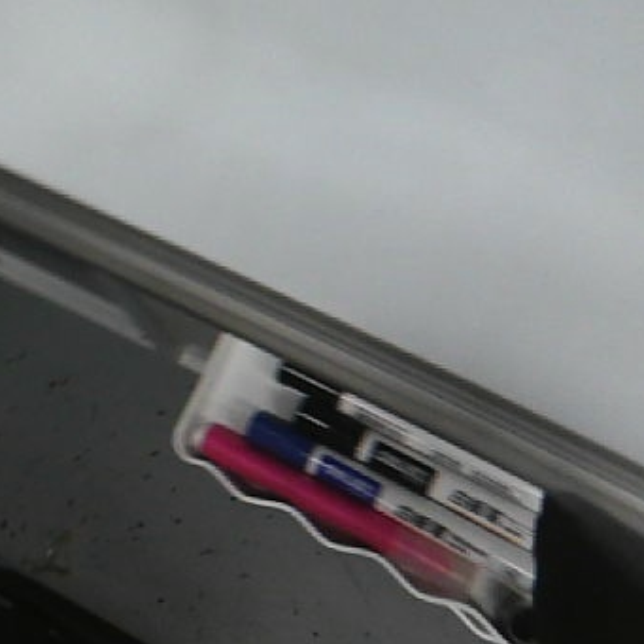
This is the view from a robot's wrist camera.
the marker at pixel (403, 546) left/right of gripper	Right.
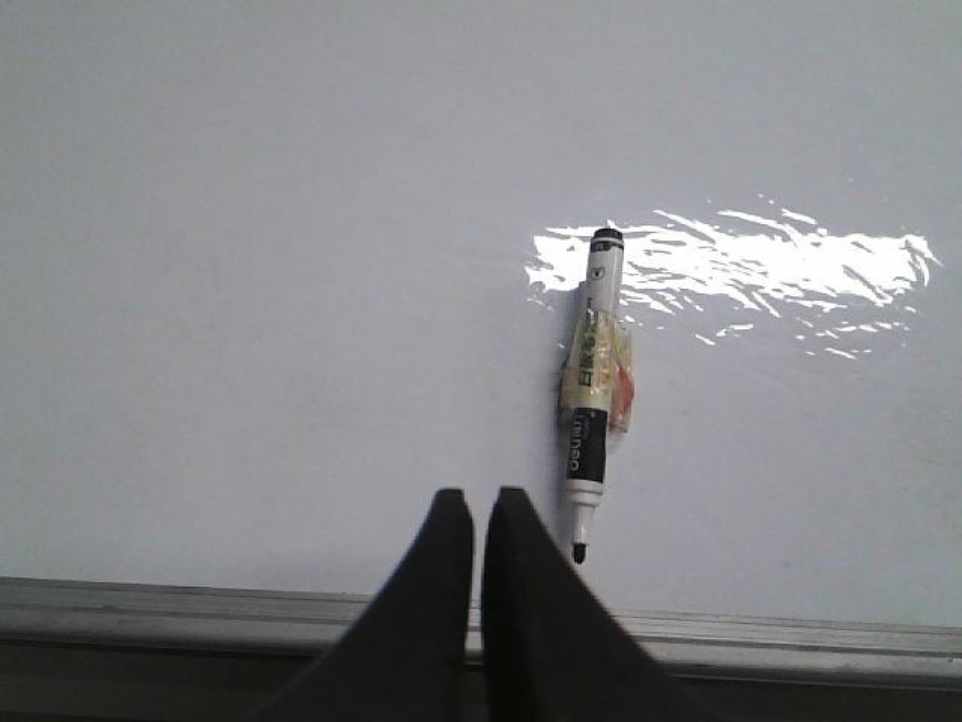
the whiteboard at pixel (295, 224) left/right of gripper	Left.
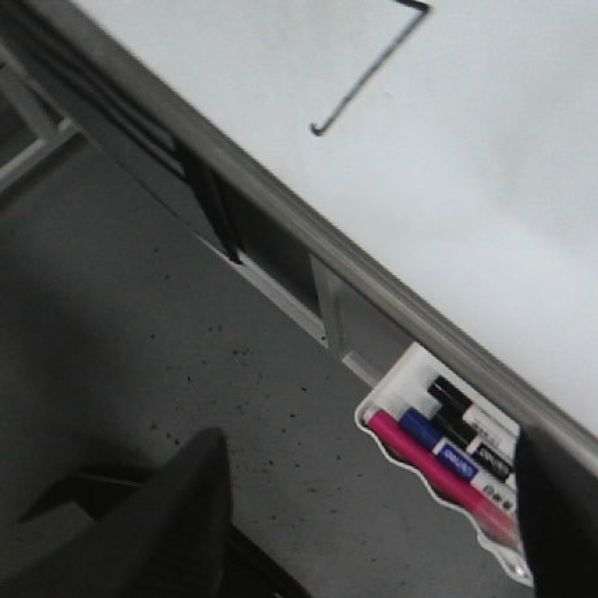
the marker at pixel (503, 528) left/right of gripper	Right.
